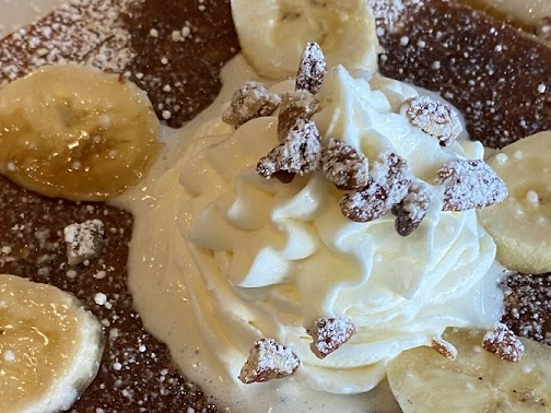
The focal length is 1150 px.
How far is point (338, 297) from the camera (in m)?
0.236
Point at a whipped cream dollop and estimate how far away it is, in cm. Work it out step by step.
Location: (300, 257)
Edges: (129, 259), (494, 254)
Span in the image = sqrt((494 - 129)**2 + (259 - 254)**2) = 365 px
Physical span ~ 7.8 cm
Depth = focal length * physical span / span in the image = 1150 * 7.8 / 365 = 24.6 cm
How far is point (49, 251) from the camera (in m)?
0.264
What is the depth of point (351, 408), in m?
0.250
